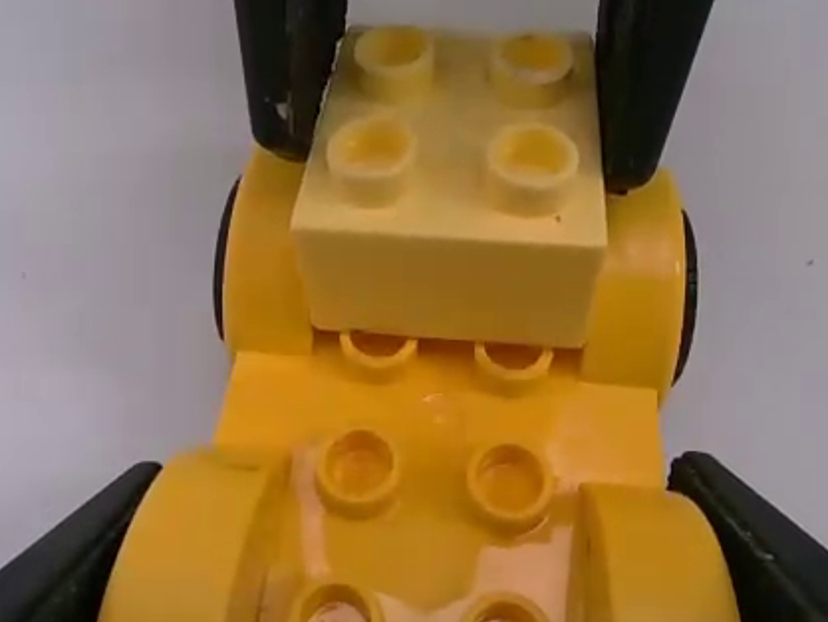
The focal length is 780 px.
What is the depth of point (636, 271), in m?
0.092
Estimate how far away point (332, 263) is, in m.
0.086
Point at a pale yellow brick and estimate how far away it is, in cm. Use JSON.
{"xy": [455, 285], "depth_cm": 8.6}
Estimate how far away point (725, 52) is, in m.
0.166
